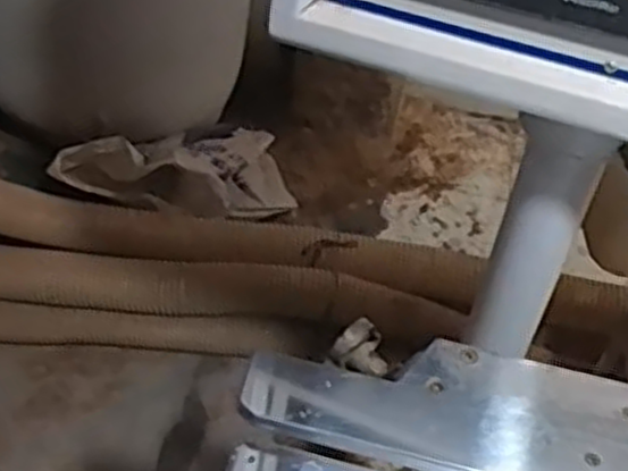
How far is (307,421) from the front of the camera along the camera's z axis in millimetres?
640

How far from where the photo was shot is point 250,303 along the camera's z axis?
1.718 meters

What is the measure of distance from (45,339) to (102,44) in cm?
60.4

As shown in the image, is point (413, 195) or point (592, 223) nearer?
point (592, 223)

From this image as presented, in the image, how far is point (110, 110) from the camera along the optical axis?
1.882m

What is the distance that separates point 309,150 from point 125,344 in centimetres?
67.0

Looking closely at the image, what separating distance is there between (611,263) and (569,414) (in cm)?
57.8

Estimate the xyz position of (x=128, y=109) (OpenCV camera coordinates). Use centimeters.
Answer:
(-40.4, -27.5, 188.6)

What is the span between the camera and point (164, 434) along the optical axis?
167.1 cm

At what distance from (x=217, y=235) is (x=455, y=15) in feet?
3.871

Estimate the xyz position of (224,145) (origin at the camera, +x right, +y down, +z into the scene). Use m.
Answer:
(-0.195, -0.194, 1.886)

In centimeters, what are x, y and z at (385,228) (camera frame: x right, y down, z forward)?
(16.8, -1.6, 208.2)

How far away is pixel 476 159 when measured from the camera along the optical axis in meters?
2.242

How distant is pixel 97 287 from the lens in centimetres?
169.3

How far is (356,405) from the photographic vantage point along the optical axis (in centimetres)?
65.0

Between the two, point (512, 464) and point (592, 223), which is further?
point (592, 223)

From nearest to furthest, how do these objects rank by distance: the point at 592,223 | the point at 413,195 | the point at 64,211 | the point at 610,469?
1. the point at 610,469
2. the point at 592,223
3. the point at 64,211
4. the point at 413,195

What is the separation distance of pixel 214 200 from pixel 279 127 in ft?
1.364

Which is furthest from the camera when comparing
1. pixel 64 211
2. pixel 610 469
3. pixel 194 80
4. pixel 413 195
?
pixel 413 195

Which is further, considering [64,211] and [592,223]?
[64,211]

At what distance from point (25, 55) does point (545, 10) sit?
139.3 cm

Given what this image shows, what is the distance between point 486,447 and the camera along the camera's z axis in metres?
0.636

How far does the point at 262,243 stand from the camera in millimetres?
1699
